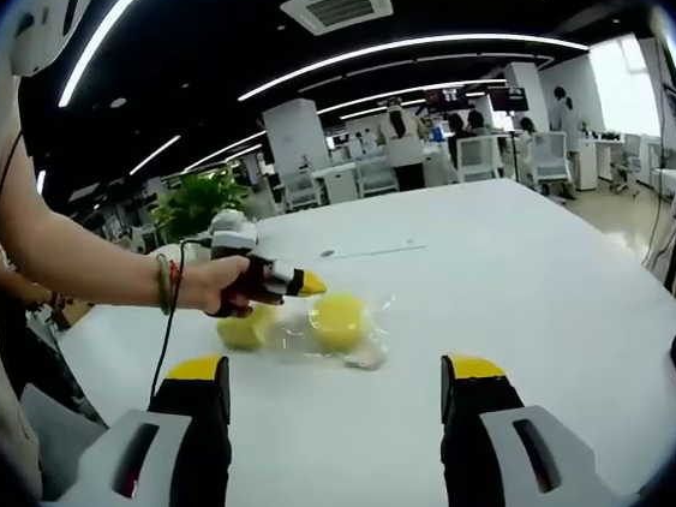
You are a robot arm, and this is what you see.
camera range to the potted plant located at (201, 204): 74.5 centimeters
the white table located at (549, 264) depth estimate: 33.5 centimeters
the spot at pixel (492, 379) camera distance: 7.2 centimeters
the spot at pixel (383, 228) depth estimate: 72.9 centimeters
the spot at pixel (374, 428) z distance from camera: 20.7 centimeters
camera range gap the spot at pixel (129, 212) over the spot at pixel (411, 424): 425.2 centimeters
lens-to-spot at pixel (305, 441) distance: 20.7 centimeters
the spot at pixel (244, 154) depth (from camera): 537.2 centimeters
